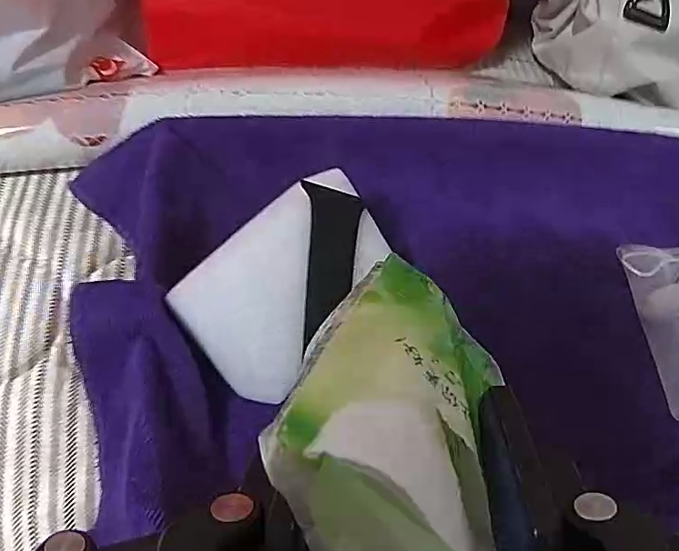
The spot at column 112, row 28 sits 29.4 cm from the camera.
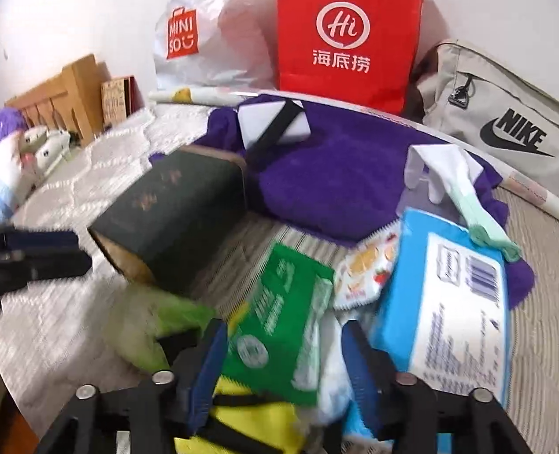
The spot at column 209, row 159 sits 21.8 cm from the camera.
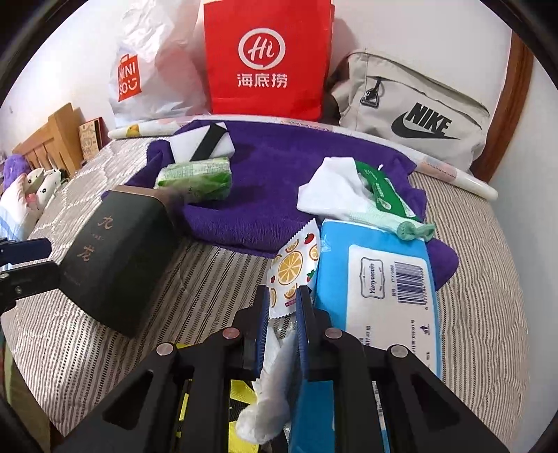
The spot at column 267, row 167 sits 28.2 cm from the camera.
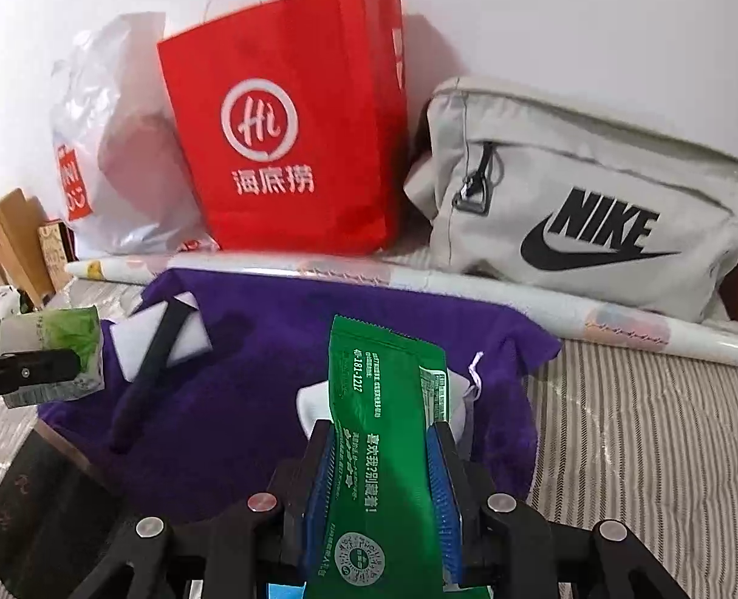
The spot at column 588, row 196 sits 25.2 cm from the camera.
